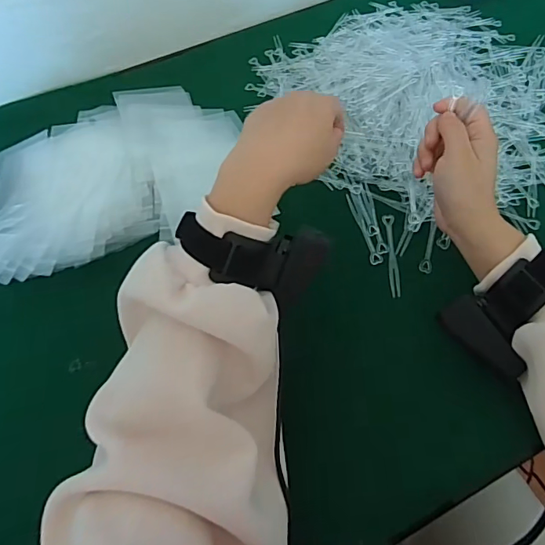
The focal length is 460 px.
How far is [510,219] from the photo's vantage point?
42.3 cm

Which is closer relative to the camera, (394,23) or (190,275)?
(190,275)

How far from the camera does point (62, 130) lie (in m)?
0.553

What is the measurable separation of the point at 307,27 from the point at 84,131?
32.2 centimetres

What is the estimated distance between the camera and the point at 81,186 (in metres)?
0.508

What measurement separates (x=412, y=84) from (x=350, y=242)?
0.207 metres

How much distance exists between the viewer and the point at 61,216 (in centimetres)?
50.0

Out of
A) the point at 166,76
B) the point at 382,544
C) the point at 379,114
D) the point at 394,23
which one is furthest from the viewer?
the point at 166,76

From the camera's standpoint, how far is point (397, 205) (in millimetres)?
456

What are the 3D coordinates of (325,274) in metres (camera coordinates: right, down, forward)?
(0.052, -0.002, 0.446)

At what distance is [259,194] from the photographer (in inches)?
12.64

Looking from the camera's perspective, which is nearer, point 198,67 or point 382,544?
point 382,544

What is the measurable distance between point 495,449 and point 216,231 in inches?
10.44

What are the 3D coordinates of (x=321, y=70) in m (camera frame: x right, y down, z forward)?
(0.060, -0.256, 0.539)

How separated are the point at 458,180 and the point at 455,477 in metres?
0.225

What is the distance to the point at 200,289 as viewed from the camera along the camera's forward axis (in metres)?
0.317

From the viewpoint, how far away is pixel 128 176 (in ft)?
1.661

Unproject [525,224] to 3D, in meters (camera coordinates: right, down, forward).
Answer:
(0.248, -0.047, 0.416)

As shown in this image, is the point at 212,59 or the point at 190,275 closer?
the point at 190,275

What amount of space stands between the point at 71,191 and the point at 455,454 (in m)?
0.431

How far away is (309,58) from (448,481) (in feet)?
1.588

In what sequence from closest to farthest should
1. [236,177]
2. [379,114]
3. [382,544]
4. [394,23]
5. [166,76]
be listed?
[236,177] → [382,544] → [379,114] → [394,23] → [166,76]

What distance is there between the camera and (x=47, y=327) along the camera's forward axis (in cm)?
74.9
